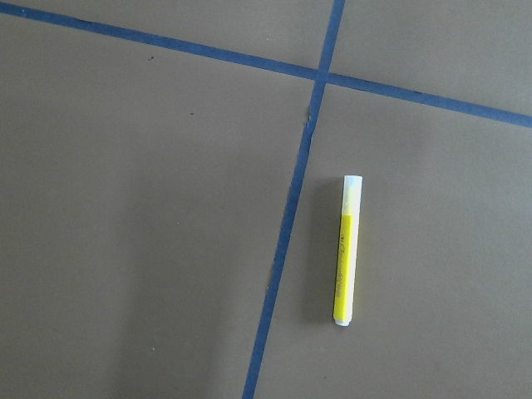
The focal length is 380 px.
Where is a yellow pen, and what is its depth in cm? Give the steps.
Pixel: (342, 315)
Endpoints: (341, 325), (353, 175)
Apparent size = √((353 − 341)² + (325 − 175)²) = 150 px
Real size ≈ 13.4 cm
Depth = focal length × real size ÷ apparent size = 380 × 13.4 ÷ 150 = 33.9 cm
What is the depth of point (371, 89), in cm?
35.7
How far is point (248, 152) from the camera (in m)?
0.358
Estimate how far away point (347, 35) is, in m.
0.358
